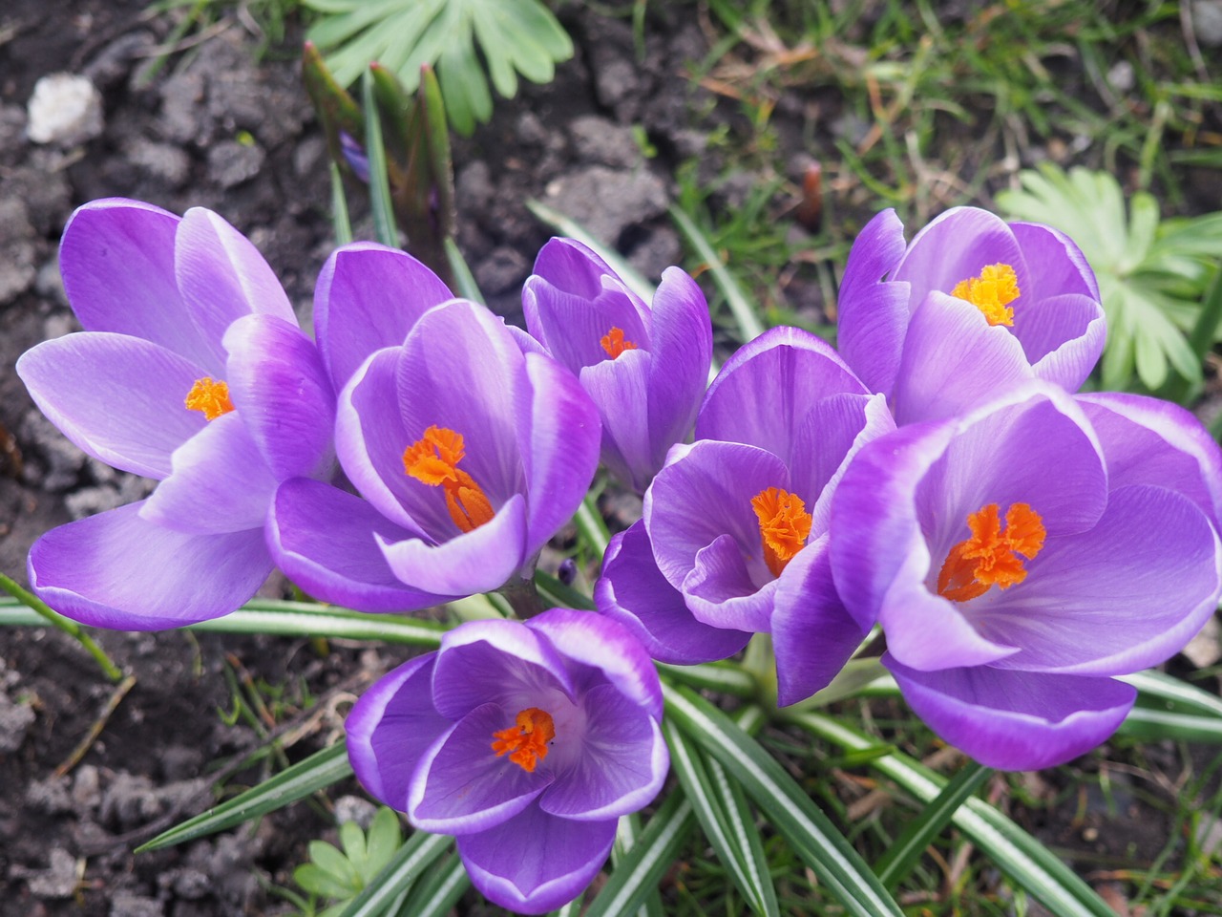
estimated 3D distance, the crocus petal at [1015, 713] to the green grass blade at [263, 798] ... 13.3 cm
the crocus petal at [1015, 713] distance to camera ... 20.8 cm
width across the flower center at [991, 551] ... 1.3 cm
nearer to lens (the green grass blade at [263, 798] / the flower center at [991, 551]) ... the flower center
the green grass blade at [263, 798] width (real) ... 0.5 cm
